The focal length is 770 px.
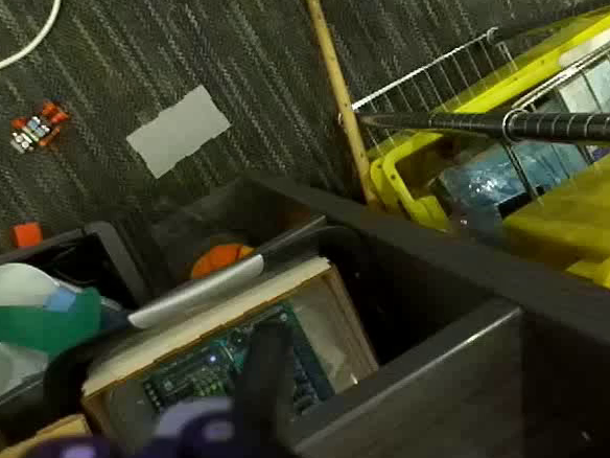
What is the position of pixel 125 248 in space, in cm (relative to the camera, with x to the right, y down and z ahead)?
(-22.2, 2.5, 97.6)

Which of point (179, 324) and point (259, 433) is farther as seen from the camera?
point (179, 324)

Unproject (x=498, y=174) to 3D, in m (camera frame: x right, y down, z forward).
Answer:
(0.226, -0.064, 0.883)

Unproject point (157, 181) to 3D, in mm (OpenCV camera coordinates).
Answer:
(-260, -83, 1386)

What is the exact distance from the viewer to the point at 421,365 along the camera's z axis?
1.069ft

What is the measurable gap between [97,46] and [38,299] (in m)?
0.58

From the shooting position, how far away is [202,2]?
4.478ft

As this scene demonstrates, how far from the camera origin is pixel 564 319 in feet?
1.02

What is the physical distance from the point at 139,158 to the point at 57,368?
2.745ft

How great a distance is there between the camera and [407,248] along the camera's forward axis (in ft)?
1.61

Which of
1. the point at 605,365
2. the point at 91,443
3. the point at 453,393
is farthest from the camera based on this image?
the point at 453,393

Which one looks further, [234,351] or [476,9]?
[476,9]

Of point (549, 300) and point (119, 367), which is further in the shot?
point (119, 367)

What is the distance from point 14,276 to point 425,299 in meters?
0.59

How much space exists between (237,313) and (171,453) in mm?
454

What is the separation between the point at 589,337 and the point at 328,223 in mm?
404

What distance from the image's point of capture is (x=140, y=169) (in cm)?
137.7

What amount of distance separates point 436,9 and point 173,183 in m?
0.58

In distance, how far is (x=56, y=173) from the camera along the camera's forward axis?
4.435 ft

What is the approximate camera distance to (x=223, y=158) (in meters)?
1.41

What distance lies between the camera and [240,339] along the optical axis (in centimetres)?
57.8

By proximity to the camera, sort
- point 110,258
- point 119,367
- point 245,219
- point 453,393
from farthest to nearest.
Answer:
point 245,219, point 110,258, point 119,367, point 453,393

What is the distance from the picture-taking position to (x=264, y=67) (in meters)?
1.40
